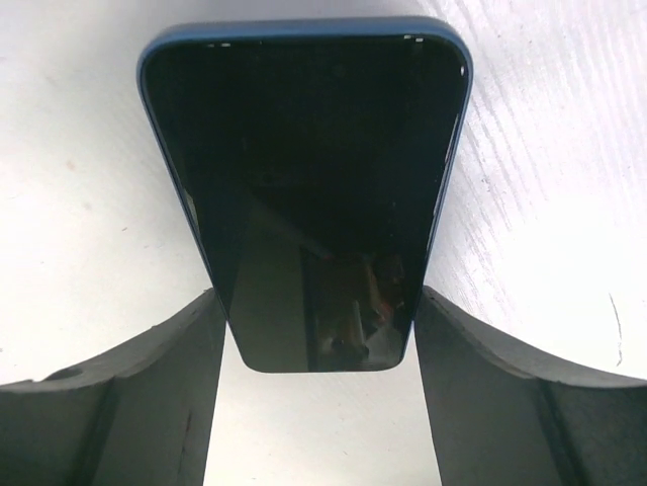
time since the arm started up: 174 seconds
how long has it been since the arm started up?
it's been 174 seconds since the arm started up.

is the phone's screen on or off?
it looks off

When you look at this picture and think about how far things are from the camera, which would you say is nearer, pixel (165, 466) or pixel (577, 59)?
pixel (165, 466)

The phone at (304, 182) — depth? Give it in centimeters.
10.5

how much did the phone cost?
i can't tell the price from a photo.

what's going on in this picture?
a dark-screened phone with a blue edge is between two dark gripper fingers, over a scuffed white surface.

